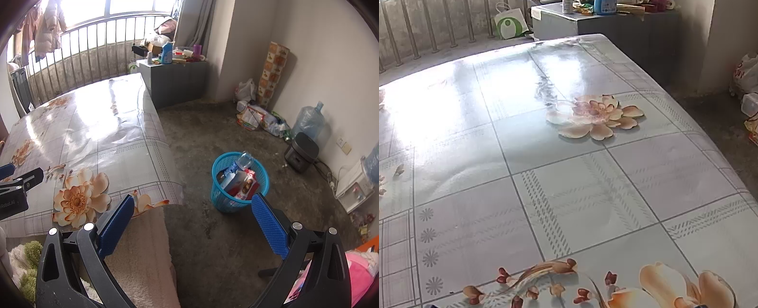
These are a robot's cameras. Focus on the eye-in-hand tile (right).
Operator: Any idea how far the table at x=484, y=173 is from pixel x=454, y=204? Round it.
Robot: 2 inches.
Operator: So how far away from us is the table at x=484, y=173 in this picture? Round it.
Robot: 11 inches.
Operator: Compared with pixel x=690, y=15, is pixel x=454, y=204 closer to the camera? (yes/no)
Robot: Yes.
Operator: Does pixel x=386, y=289 sit beyond the 3 inches mark from the camera? (yes/no)
Robot: Yes.
Operator: Find which of pixel x=558, y=201 and pixel x=511, y=295 lies farther from the camera.
Robot: Pixel x=558, y=201.
Operator: is pixel x=466, y=242 nearer to camera compared to pixel x=415, y=307
(yes/no)
Robot: No.
